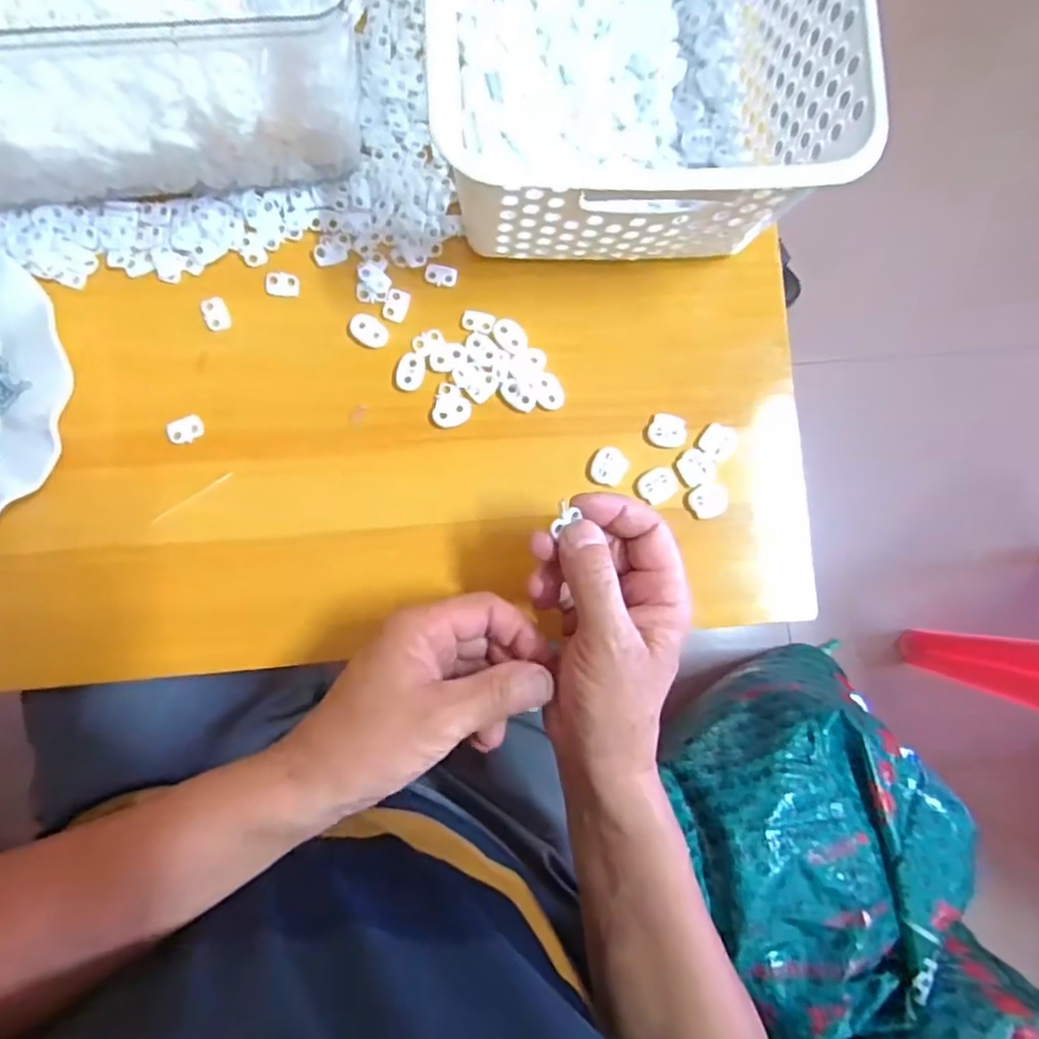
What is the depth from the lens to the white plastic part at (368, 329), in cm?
37.7
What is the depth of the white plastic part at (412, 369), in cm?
37.6
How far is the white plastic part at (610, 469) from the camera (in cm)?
38.3
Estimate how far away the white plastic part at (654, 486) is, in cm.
38.5
